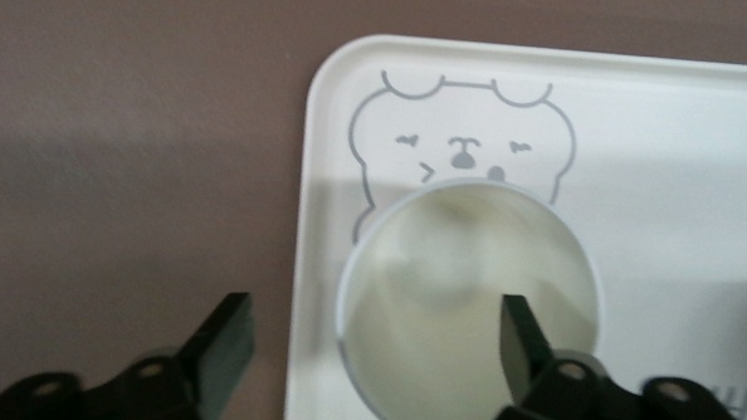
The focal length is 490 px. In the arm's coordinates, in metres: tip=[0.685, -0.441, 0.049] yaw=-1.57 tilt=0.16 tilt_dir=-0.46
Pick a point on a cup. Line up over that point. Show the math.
Cup: pixel (431, 268)
Going straight down, the gripper lands at: (375, 326)
Error right in the picture: about 0.024 m
Error up in the picture: about 0.010 m
Picture right, in the arm's axes = (cos(yaw), sin(yaw)) = (cos(-1.57), sin(-1.57)) = (0.001, -1.000)
Picture up, in the arm's axes = (-sin(yaw), cos(yaw)) = (1.000, 0.001)
Move = error right * picture right + error up * picture up = 0.024 * (0.001, -1.000) + 0.010 * (1.000, 0.001) = (0.010, -0.024) m
New position = tip + move = (0.685, -0.441) + (0.010, -0.024) = (0.695, -0.465) m
Distance to move = sqrt(0.010^2 + (-0.024)^2) = 0.026 m
Lined up before the move (within 0.02 m)? 0.026 >= 0.02, so no
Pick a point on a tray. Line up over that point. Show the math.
Tray: pixel (669, 161)
Going straight down, the gripper lands at: (375, 326)
Error right in the picture: about 0.136 m
Error up in the picture: about 0.054 m
Picture right, in the arm's axes = (cos(yaw), sin(yaw)) = (cos(-1.57), sin(-1.57)) = (0.001, -1.000)
Picture up, in the arm's axes = (-sin(yaw), cos(yaw)) = (1.000, 0.001)
Move = error right * picture right + error up * picture up = 0.136 * (0.001, -1.000) + 0.054 * (1.000, 0.001) = (0.054, -0.136) m
New position = tip + move = (0.685, -0.441) + (0.054, -0.136) = (0.739, -0.577) m
Distance to move = sqrt(0.054^2 + (-0.136)^2) = 0.146 m
Lined up before the move (within 0.02 m)? 0.146 >= 0.02, so no
